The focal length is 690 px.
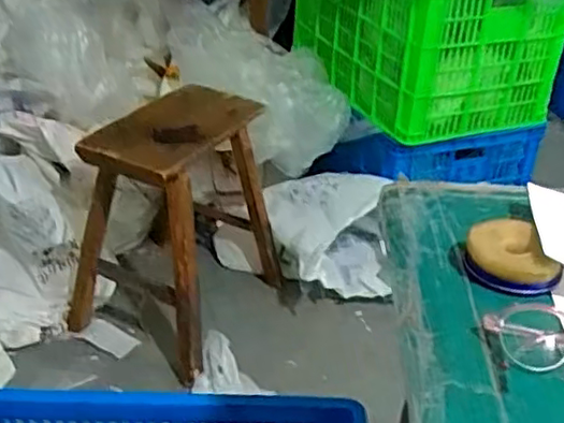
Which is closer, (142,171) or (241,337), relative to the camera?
(142,171)

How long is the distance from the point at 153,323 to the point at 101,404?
26.04 inches

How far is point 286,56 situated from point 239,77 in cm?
24.1

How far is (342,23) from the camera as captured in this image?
1.732m

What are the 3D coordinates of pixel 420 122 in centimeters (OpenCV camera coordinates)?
(31.3, -20.0, 155.8)

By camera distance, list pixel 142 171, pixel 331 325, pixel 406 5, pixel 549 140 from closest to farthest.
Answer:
pixel 142 171, pixel 406 5, pixel 331 325, pixel 549 140

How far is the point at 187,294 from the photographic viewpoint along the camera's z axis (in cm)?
136.8

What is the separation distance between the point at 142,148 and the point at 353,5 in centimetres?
69.0

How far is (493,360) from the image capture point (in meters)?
0.456

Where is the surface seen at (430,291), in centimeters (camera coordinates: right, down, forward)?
(11.1, 6.0, 51.5)

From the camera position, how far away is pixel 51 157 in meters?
1.484

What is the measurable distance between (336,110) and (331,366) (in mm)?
585

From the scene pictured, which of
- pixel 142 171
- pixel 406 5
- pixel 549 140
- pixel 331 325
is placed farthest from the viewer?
pixel 549 140

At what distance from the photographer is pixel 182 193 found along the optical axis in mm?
1312

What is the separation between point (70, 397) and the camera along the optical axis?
3.005ft

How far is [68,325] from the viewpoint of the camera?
1.523 m

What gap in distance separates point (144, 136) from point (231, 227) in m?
0.401

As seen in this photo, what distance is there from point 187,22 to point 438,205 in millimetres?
1271

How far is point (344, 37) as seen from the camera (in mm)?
1723

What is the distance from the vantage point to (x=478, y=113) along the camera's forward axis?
1.607 meters

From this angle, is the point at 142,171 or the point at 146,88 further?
the point at 146,88

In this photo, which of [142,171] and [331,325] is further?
[331,325]

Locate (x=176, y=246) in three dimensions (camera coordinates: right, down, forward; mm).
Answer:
(-199, 66, 1315)
